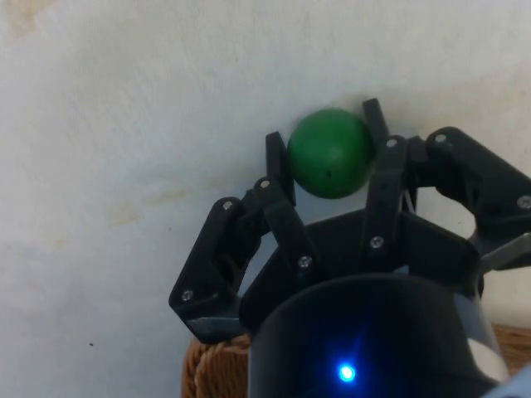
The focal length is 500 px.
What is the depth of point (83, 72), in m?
0.264
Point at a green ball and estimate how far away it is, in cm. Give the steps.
Pixel: (330, 153)
Edge pixels: (318, 197), (341, 109)
Apparent size = sqrt((341 - 318)^2 + (197 - 109)^2) = 91 px
Real size ≈ 4.2 cm
Depth = focal length * real size / apparent size = 500 * 4.2 / 91 = 23.1 cm
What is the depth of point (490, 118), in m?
0.247
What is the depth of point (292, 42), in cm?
24.1
